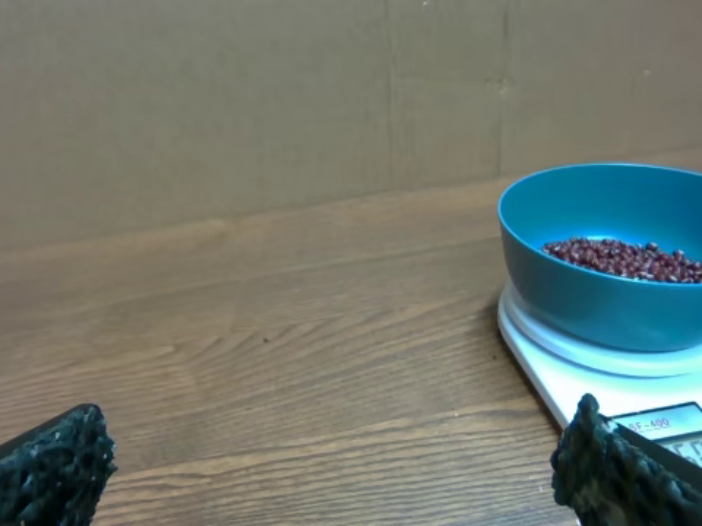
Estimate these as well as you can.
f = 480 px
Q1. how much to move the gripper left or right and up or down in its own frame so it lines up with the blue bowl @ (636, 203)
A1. Right by 224 mm / down by 45 mm.

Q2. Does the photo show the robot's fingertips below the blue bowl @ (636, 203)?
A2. Yes.

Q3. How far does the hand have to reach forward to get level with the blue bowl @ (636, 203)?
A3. 275 mm.

